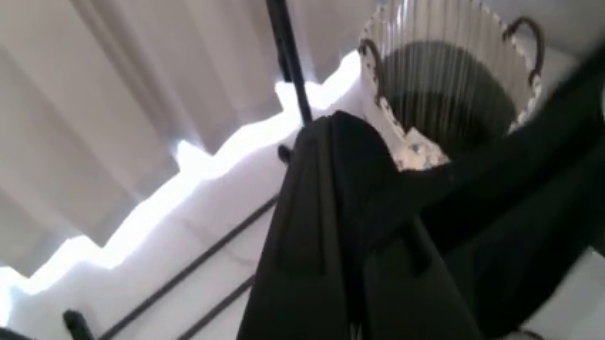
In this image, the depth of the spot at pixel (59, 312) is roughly 1.204 meters.
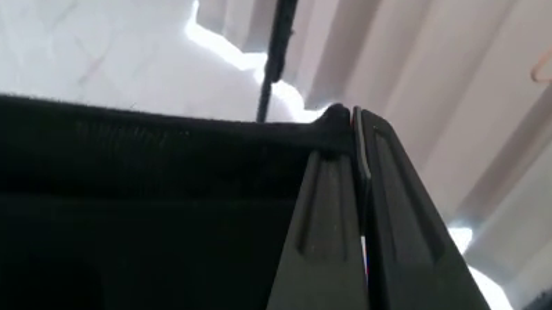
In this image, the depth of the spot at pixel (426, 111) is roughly 1.223 meters.
